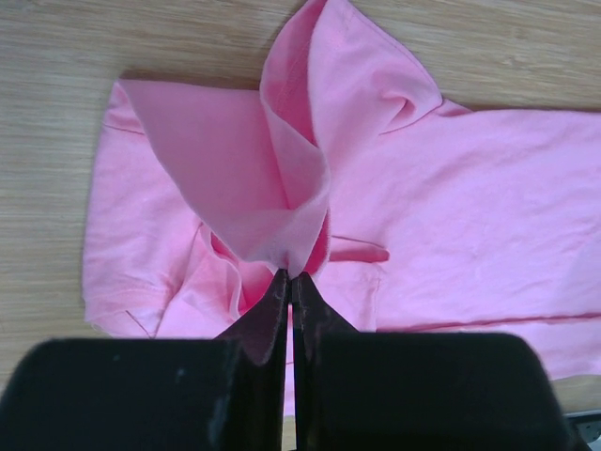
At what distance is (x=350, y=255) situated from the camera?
0.296 m

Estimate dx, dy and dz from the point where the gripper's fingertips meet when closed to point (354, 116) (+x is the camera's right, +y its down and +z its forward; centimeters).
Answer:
(3.6, -8.7, 7.9)

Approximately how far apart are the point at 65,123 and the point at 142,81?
0.051 meters

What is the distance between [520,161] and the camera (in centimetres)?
27.5

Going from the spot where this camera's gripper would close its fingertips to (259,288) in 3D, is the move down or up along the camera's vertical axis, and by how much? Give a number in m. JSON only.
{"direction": "down", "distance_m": 0.027}

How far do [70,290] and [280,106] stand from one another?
20.0 cm

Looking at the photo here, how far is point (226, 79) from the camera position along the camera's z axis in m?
0.208

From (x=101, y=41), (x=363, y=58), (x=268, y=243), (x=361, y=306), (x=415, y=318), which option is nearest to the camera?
(x=268, y=243)

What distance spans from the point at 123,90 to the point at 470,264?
0.300m

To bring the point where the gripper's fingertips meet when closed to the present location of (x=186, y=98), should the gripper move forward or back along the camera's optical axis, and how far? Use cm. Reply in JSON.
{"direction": "forward", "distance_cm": 5.6}

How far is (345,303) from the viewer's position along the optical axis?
0.324 meters

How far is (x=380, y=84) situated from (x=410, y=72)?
2.0 cm

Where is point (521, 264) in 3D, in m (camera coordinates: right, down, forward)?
(0.207, 0.035, 0.344)

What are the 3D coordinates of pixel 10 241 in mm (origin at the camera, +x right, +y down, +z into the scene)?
(-188, 9, 235)

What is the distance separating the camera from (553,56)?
0.779ft

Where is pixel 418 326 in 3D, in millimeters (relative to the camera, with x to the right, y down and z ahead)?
(116, 98, 363)

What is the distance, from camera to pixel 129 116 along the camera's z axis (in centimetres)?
20.8

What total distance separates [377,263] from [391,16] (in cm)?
18.0

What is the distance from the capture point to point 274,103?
0.211 metres

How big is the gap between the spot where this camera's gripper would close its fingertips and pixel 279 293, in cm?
4.0

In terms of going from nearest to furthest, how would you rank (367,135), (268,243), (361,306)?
(268,243) < (367,135) < (361,306)

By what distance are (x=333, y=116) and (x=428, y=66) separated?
0.066 m

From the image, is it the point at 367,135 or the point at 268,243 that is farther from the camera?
the point at 367,135

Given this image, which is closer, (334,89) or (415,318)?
(334,89)

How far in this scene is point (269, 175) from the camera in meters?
0.218

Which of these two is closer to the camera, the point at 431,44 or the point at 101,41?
the point at 101,41

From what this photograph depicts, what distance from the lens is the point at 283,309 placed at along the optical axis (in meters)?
0.098
